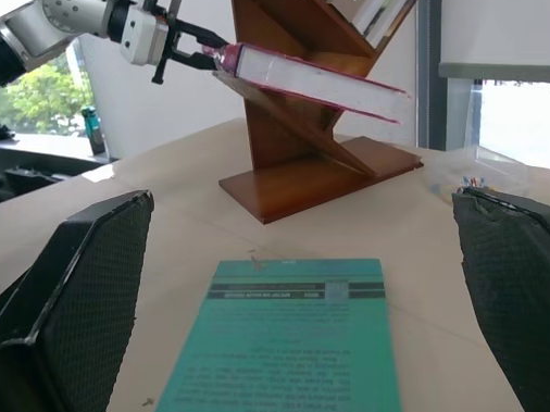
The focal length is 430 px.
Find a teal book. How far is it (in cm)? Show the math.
Position in the image: (288, 340)
Opposite edges: (187, 339), (390, 339)
Apparent size = 390 - 187 = 203 px
Actual size: about 16.0 cm
Distance from the camera = focal length * actual size / apparent size = 430 * 16.0 / 203 = 33.9 cm
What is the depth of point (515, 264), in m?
0.075
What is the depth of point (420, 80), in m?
0.884
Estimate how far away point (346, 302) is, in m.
0.368
